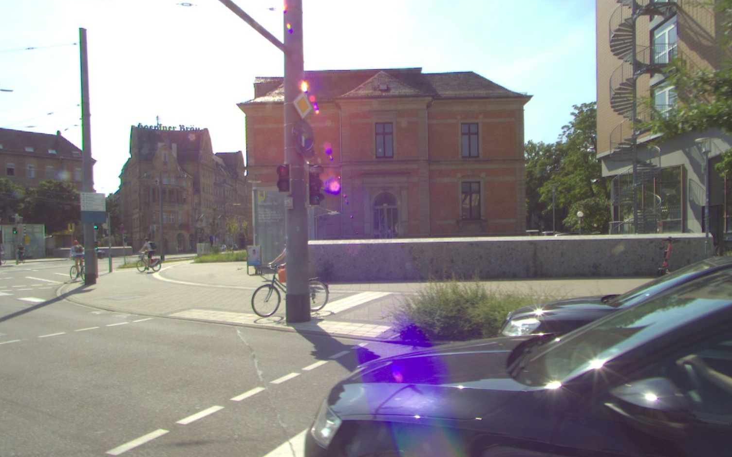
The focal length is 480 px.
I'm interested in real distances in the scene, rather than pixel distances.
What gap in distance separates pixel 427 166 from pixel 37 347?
28.4 m

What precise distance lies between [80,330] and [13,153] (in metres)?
82.6

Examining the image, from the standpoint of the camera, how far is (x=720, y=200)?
27.7 meters

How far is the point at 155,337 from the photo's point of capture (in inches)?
332

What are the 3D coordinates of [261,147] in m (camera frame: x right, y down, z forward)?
(-7.55, -5.63, 34.69)

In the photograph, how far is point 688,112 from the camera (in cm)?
684

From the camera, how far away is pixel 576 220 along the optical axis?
1643 inches

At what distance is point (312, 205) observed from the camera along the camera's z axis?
32.1 ft

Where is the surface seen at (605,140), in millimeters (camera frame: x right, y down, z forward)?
(19204, -6747, 38863)

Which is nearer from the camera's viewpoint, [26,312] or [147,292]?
[26,312]

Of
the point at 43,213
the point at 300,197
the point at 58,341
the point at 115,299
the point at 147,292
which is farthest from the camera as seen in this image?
the point at 43,213

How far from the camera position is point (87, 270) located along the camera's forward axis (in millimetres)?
20073

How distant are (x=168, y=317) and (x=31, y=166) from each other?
271 ft

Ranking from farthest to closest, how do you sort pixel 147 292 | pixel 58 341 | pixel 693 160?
1. pixel 693 160
2. pixel 147 292
3. pixel 58 341

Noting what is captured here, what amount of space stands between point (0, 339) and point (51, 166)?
83.8 m

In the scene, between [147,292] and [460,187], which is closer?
[147,292]

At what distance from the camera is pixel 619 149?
103 ft

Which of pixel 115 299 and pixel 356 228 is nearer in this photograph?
pixel 115 299

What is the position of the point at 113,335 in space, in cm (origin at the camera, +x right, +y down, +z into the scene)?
(-472, 192, 880)

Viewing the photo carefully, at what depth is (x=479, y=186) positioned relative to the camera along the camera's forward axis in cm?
3462

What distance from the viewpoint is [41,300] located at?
14.7 m

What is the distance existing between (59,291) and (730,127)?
19836 mm

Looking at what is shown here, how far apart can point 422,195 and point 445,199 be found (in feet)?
6.53
